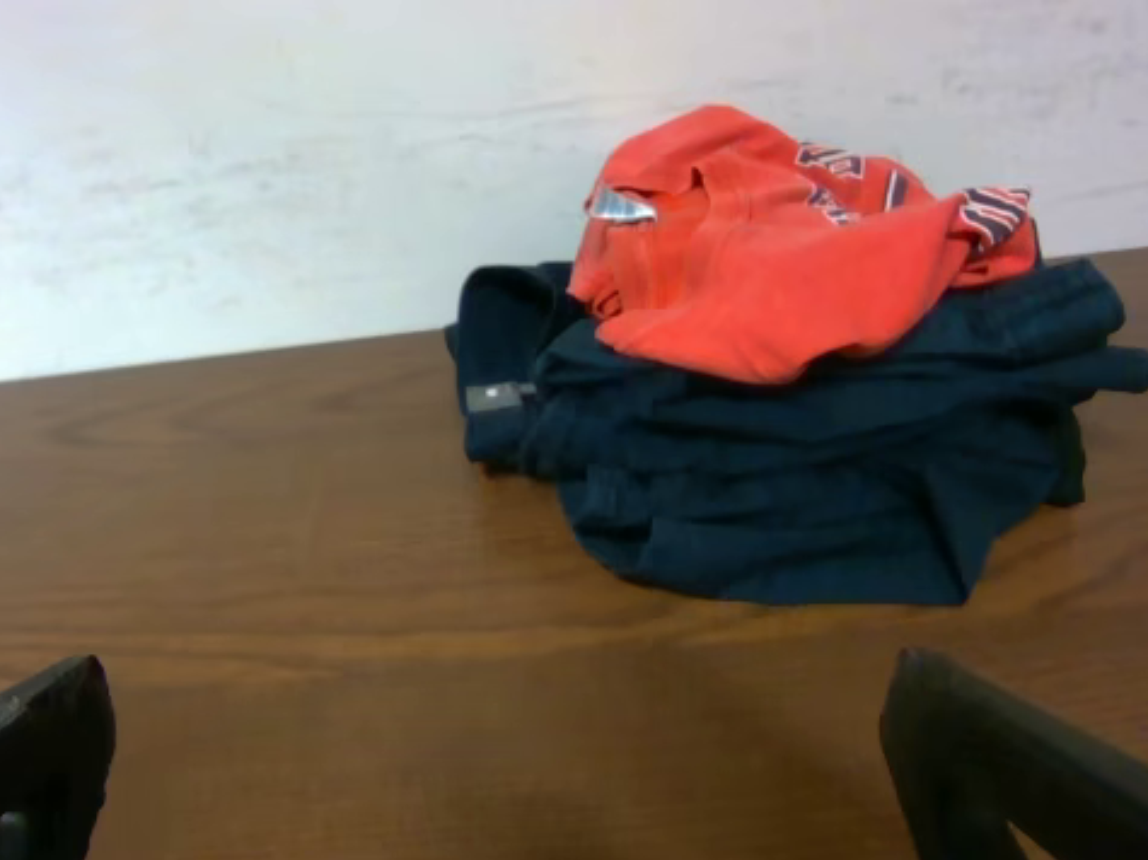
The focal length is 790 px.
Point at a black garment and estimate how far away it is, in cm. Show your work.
Position in the image: (827, 486)
Edge pixels: (468, 434), (1077, 432)
Size in pixels = √((1077 - 468)² + (434 - 432)²) = 609 px
Real size ≈ 28.3 cm
Depth = focal length · real size / size in pixels = 790 · 28.3 / 609 = 36.7 cm
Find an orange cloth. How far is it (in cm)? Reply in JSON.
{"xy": [801, 252], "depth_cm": 33.1}
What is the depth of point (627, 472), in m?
0.354
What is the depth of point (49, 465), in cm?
51.4
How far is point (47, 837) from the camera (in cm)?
8.3
